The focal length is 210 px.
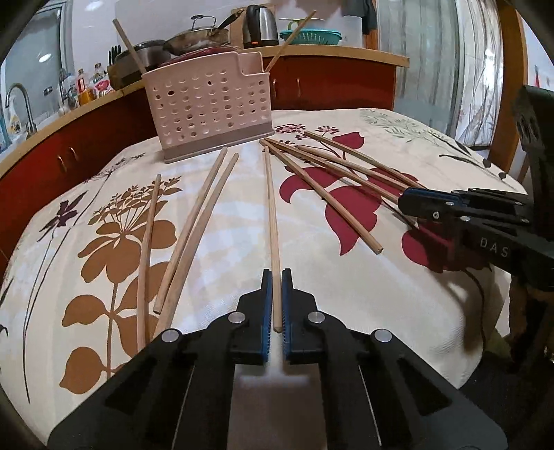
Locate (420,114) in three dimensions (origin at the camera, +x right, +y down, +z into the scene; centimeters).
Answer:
(108.5, -82.7, 119.6)

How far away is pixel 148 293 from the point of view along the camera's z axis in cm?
12.7

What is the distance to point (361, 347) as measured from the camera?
0.217 feet

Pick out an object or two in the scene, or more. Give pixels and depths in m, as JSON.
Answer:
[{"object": "pink perforated utensil holder", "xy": [208, 114], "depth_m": 0.266}, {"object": "floral tablecloth", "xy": [398, 312], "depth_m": 0.106}]

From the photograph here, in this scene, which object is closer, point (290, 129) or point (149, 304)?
point (149, 304)

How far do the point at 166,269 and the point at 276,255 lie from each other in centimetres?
8.2

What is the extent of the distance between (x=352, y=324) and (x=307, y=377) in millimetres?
39

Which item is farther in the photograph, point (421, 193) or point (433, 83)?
point (433, 83)

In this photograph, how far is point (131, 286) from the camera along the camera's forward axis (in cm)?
13.0

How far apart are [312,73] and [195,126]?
0.510 m

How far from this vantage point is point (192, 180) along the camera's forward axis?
23.8cm

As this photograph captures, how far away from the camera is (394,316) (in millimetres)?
105

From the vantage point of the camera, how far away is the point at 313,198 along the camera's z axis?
19.5cm

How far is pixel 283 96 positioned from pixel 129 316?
721 mm

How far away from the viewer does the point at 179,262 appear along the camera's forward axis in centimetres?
14.7

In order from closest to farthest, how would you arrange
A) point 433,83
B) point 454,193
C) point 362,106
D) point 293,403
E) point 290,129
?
point 293,403
point 454,193
point 290,129
point 362,106
point 433,83

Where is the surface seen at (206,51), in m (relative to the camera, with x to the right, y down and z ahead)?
(-0.298, -0.718, 0.639)

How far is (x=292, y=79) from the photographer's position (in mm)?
584
